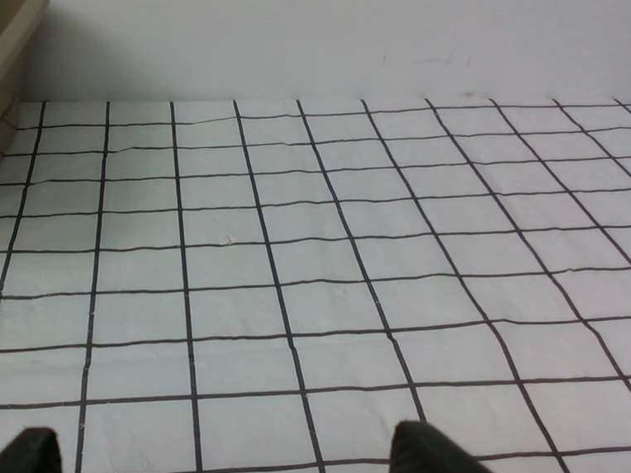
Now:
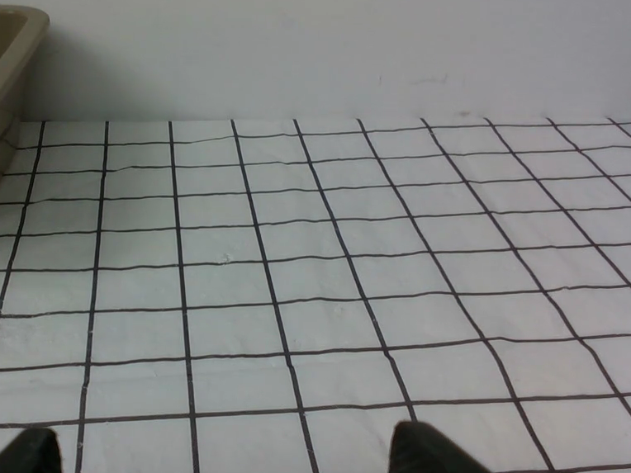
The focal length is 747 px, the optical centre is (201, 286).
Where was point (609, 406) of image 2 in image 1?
[613, 388]
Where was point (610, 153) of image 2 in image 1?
[616, 135]
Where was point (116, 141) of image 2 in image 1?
[117, 122]
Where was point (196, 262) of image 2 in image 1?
[198, 244]
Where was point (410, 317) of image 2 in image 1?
[414, 299]
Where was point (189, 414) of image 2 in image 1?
[191, 396]
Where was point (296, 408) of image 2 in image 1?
[299, 389]
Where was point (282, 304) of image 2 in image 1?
[284, 285]
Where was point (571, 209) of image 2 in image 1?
[576, 190]
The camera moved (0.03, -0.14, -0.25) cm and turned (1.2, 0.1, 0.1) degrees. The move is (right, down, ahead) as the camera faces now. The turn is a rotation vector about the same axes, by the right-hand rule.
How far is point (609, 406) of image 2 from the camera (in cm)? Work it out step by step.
In image 1: (613, 388)
Lens distortion: small
Without the rotation = (613, 388) rotated by (-1.2, -0.1, -0.1) degrees = (613, 403)
Disparity in x = 613 - 609 = 4 px, too small to triangulate
Depth by eye ≈ 33.6 cm
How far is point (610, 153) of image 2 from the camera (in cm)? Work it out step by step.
In image 1: (616, 135)
Lens distortion: small
Without the rotation = (616, 135) rotated by (-1.2, -0.1, -0.1) degrees = (612, 151)
Disparity in x = 612 - 610 = 2 px, too small to triangulate
Depth by eye ≈ 53.2 cm
